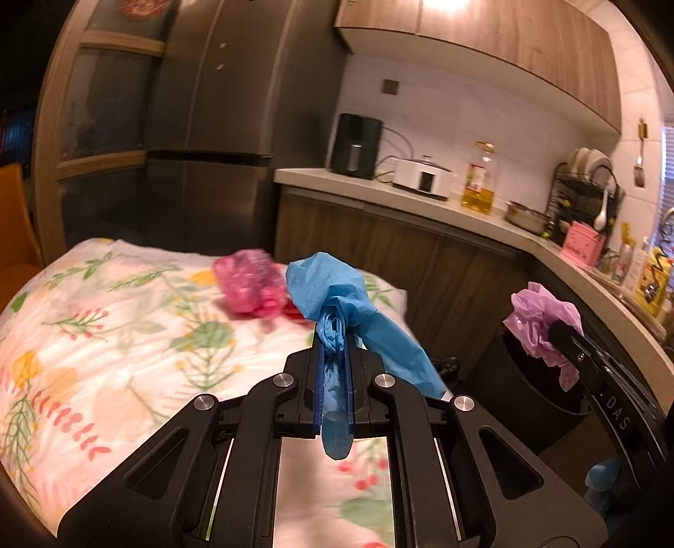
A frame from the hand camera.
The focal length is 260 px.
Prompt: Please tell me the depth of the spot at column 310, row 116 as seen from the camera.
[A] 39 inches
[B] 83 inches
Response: [A]

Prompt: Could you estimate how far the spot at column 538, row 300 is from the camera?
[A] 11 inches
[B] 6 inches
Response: [B]

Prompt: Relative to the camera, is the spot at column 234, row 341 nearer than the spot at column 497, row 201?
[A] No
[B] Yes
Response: [B]

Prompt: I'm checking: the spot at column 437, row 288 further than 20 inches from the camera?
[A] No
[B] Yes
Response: [B]

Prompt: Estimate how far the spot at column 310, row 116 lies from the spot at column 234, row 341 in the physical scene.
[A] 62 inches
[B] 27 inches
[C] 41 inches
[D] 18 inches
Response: [C]

